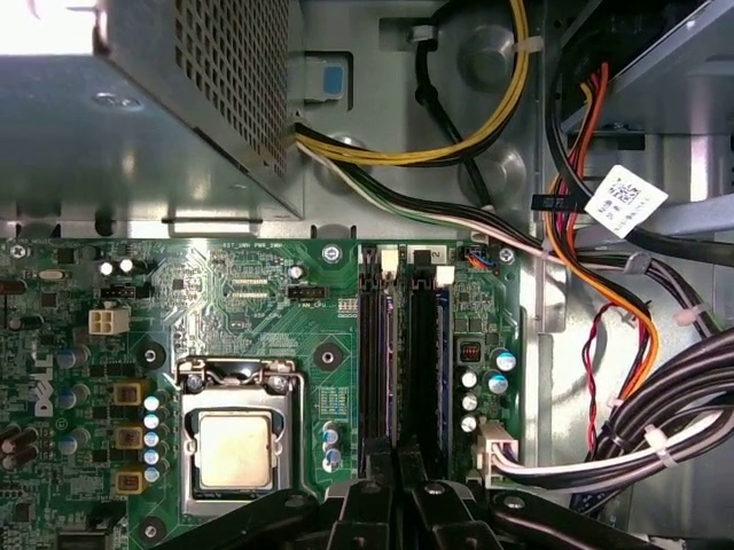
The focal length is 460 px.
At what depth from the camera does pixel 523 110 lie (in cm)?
19.7

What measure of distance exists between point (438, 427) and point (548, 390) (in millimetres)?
57

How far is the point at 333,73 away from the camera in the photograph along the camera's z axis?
0.200 meters

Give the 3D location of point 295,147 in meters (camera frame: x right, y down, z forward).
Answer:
(-0.027, -0.052, 0.177)

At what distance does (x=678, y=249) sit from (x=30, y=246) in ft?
0.771

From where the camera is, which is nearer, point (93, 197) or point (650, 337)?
point (93, 197)

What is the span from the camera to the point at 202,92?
79mm

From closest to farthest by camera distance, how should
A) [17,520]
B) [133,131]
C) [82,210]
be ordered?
1. [133,131]
2. [82,210]
3. [17,520]

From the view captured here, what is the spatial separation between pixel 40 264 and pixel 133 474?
3.81 inches

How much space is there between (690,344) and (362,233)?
0.518ft

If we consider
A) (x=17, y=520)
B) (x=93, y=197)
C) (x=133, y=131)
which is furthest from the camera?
(x=17, y=520)

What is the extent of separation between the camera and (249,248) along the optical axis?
191 mm

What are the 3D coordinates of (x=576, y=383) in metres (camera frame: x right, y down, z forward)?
(0.093, 0.046, 0.199)

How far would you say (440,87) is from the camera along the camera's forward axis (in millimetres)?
199

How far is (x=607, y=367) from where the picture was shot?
203 mm

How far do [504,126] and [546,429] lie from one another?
12.9 cm

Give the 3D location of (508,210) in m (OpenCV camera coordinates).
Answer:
(0.062, -0.030, 0.195)

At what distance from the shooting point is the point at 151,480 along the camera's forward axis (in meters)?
0.183

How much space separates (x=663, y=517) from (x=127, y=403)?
0.240 meters

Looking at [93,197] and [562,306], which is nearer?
[93,197]

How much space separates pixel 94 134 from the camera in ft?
0.253

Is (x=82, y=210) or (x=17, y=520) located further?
(x=17, y=520)

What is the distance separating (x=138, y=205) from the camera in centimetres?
16.0
